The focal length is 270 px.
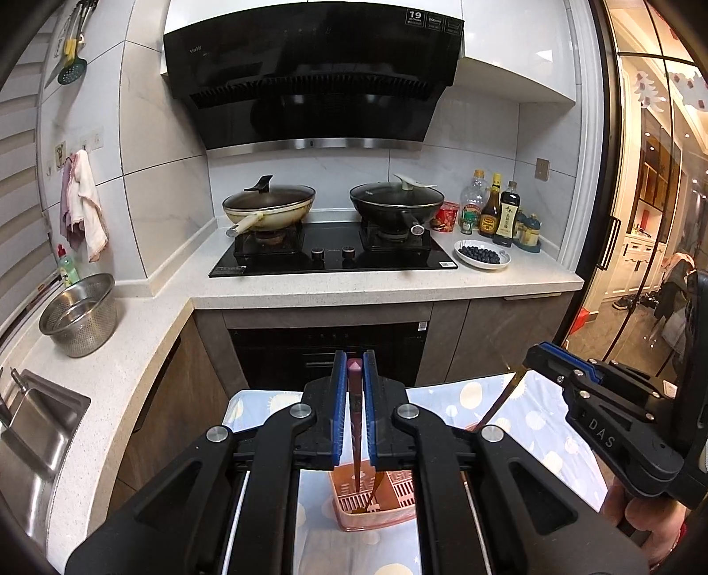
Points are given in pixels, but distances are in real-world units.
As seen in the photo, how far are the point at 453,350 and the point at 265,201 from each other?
2.546 feet

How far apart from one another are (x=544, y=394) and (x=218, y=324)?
846 mm

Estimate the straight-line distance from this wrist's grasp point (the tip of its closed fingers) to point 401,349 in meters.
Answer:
0.728

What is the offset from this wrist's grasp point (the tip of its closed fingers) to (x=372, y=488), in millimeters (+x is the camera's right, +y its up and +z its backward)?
(24, -223, -148)

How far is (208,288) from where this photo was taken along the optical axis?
67.7 centimetres

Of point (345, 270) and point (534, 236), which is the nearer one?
point (345, 270)

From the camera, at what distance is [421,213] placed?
798 mm

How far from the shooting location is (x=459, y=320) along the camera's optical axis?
2.576ft

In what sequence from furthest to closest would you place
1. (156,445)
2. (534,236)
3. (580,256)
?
(534,236) > (580,256) > (156,445)

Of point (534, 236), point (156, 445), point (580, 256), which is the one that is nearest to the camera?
point (156, 445)

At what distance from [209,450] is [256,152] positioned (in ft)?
3.843

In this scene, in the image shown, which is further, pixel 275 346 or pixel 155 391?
pixel 275 346

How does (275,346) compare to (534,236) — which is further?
(534,236)

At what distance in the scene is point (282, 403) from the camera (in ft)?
1.424

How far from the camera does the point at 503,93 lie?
2.706 ft

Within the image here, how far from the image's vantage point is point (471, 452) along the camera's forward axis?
6.3 centimetres

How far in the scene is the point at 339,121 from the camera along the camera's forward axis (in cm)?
87.5

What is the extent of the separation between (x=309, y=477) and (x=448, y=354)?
0.659 meters

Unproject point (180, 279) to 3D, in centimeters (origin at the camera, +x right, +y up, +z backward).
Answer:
(-53.4, 2.2, -71.7)

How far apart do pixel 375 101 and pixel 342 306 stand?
2.367 feet

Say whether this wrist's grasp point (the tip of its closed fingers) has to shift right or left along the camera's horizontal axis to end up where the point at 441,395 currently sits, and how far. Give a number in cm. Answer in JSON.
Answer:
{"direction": "right", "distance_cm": 16.0}

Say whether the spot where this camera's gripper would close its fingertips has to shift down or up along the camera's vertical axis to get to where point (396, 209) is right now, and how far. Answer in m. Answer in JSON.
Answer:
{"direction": "up", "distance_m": 0.260}

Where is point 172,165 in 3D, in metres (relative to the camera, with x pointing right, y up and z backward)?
(-0.608, 0.408, -0.695)

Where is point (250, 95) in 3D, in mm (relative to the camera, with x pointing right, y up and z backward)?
(-351, 650, -706)

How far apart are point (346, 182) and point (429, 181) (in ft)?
1.207

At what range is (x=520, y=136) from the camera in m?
0.993

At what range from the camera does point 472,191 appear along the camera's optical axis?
3.606 feet
